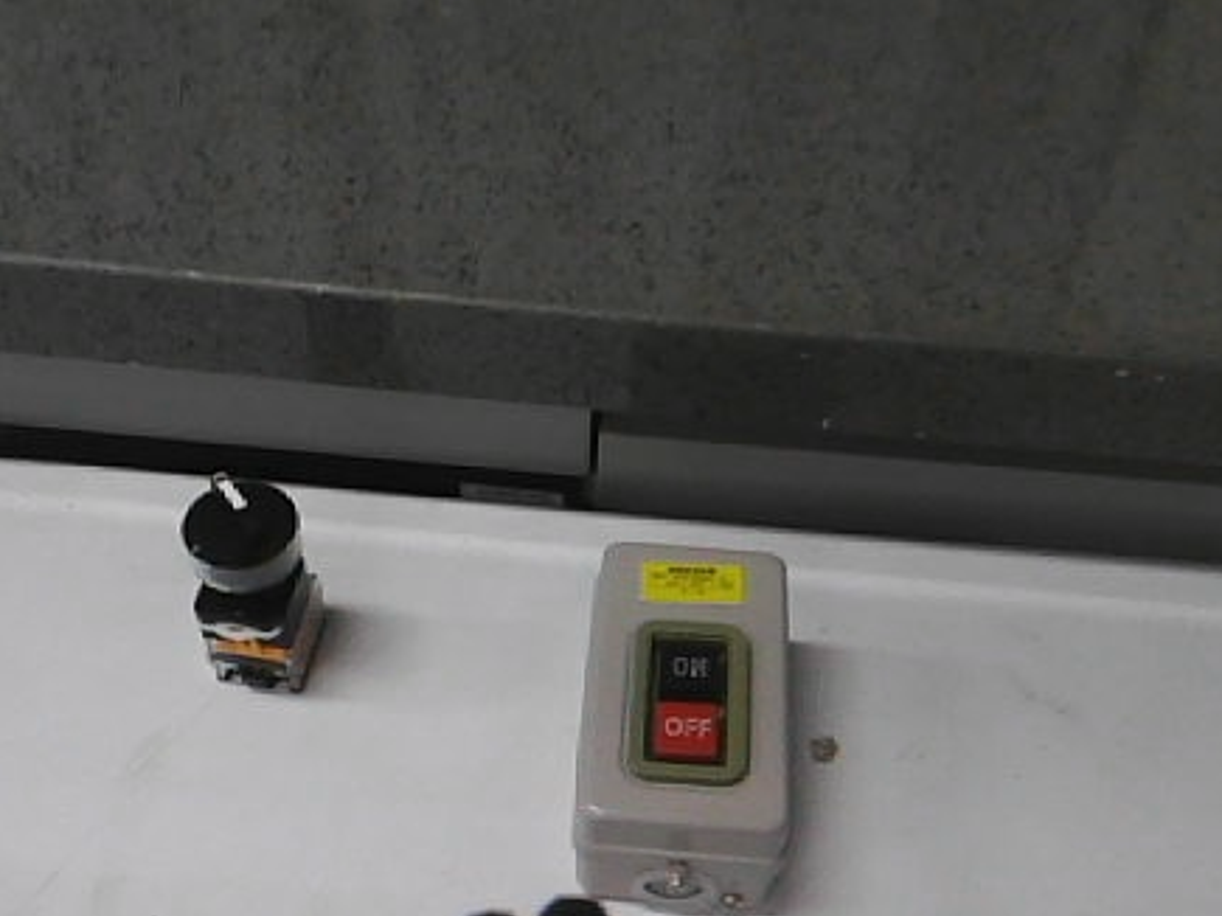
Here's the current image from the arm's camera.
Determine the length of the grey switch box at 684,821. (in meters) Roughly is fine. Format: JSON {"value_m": 0.11}
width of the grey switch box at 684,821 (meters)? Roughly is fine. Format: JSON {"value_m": 0.06}
